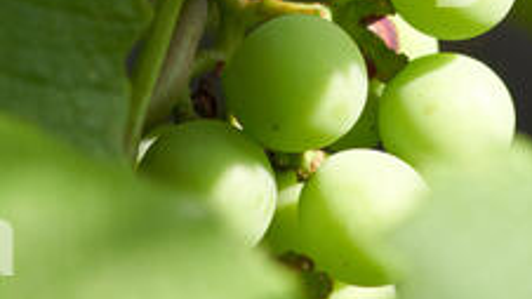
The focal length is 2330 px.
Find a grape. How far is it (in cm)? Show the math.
Pixel: (297, 83)
Opposite edges: (227, 100), (363, 64)
Size in the image = √((363 − 227)² + (100 − 64)²) = 141 px
Real size ≈ 1.5 cm
Depth = focal length × real size ÷ size in the image = 2330 × 1.5 ÷ 141 = 24.8 cm
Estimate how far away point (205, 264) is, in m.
0.190
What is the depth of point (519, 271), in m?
0.195
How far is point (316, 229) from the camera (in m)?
0.240
